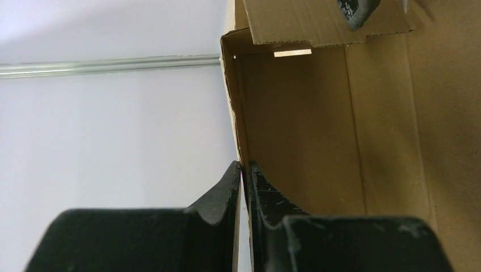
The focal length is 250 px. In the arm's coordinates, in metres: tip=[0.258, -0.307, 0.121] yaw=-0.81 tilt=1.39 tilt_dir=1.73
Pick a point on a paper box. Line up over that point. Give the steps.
Paper box: at (317, 130)
Where the gripper would land: (247, 167)
Offset right in the picture ≈ -0.034 m, ignoring height (the point only appears right of the landing spot because of the viewpoint)
Offset up in the picture ≈ 0.011 m
Picture right, in the arm's axes = (cos(yaw), sin(yaw)) = (cos(-0.81), sin(-0.81)) = (0.689, -0.724)
Picture up, in the arm's axes = (-sin(yaw), cos(yaw)) = (0.724, 0.689)
Move = offset right · picture right + offset up · picture up = -0.034 · (0.689, -0.724) + 0.011 · (0.724, 0.689) = (-0.015, 0.032) m
Target = tip + move = (0.258, -0.307) + (-0.015, 0.032) = (0.243, -0.275) m
Distance to move = √((-0.015)² + 0.032²) = 0.035 m
Lined up already (within 0.02 m)? 0.035 ≥ 0.02, so no
